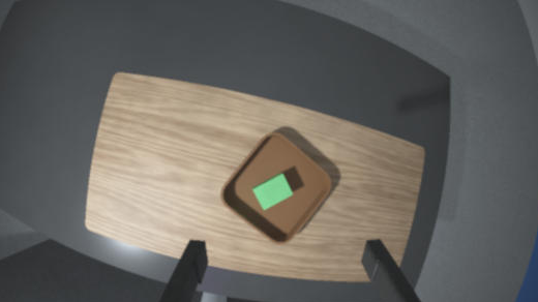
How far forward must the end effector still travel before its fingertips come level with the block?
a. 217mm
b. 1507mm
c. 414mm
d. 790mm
a.
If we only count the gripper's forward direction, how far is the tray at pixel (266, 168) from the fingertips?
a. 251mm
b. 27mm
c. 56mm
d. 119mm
a.
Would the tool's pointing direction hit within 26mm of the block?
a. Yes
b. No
b.
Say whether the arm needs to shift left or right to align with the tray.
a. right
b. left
b.
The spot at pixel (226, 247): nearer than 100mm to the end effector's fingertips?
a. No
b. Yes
a.
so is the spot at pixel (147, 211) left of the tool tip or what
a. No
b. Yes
b.
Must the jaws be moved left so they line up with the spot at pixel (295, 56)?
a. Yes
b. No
b.
